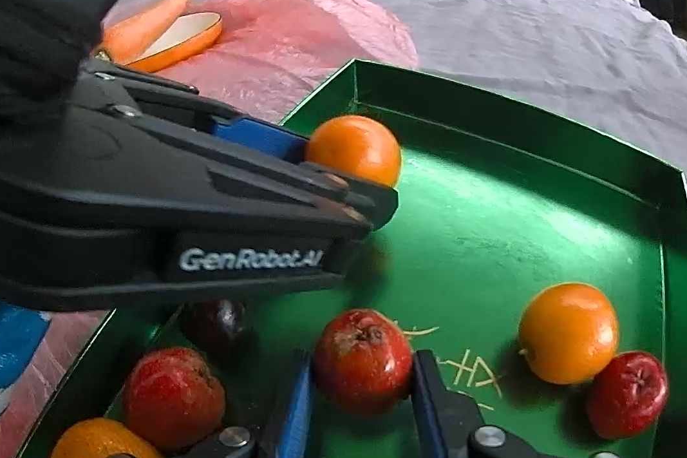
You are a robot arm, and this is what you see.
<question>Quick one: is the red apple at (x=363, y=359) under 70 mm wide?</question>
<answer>yes</answer>
